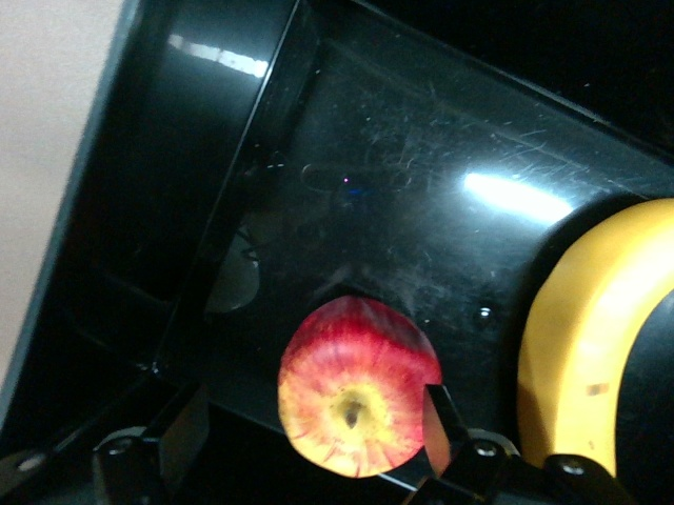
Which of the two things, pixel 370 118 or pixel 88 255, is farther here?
pixel 370 118

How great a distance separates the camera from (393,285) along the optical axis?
0.211 metres

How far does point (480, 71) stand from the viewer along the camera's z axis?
19.0 cm

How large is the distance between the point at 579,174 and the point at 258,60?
16.0 cm

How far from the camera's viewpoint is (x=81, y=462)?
0.362 ft

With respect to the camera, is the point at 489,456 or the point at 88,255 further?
the point at 88,255

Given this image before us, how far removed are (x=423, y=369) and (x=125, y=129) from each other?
0.423 feet

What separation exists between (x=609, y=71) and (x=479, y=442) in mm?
143

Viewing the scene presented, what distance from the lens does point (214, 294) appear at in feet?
0.709

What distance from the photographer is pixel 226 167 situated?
0.658 ft

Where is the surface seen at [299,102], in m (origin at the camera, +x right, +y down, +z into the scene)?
(-0.020, -0.074, 0.196)

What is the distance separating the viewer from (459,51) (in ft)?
0.618

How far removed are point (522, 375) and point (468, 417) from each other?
0.141 feet

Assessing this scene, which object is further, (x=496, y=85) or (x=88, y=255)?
(x=496, y=85)

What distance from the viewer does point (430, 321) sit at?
21.3cm

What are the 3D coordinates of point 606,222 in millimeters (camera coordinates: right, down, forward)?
(122, -16, 187)

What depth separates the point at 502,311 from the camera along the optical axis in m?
0.211

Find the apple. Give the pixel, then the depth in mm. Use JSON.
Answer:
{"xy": [352, 390], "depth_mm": 151}
